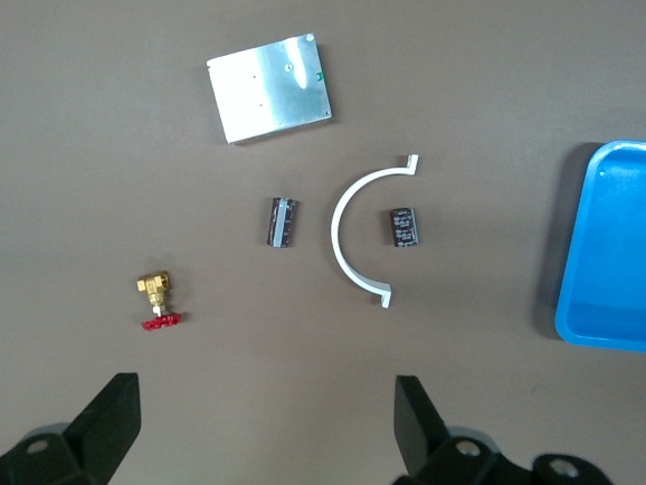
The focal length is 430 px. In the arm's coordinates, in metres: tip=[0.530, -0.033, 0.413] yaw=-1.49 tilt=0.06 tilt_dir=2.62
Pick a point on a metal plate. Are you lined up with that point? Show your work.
Metal plate: at (271, 86)
Where the gripper would land: (297, 238)
Offset right in the image ≈ -0.028 m
Offset up in the image ≈ 0.189 m
Image right, in the arm's axes = (cos(yaw), sin(yaw)) = (cos(-1.49), sin(-1.49)) = (0.081, -0.997)
Image up, in the arm's axes = (-sin(yaw), cos(yaw)) = (0.997, 0.081)
Move = offset right * image right + offset up * image up = -0.028 * (0.081, -0.997) + 0.189 * (0.997, 0.081) = (0.186, 0.043) m
New position = tip + move = (0.530, -0.033) + (0.186, 0.043) = (0.716, 0.010) m
Distance to move = sqrt(0.186^2 + 0.043^2) = 0.191 m
Lined up (within 0.02 m)? 0.191 >= 0.02, so no
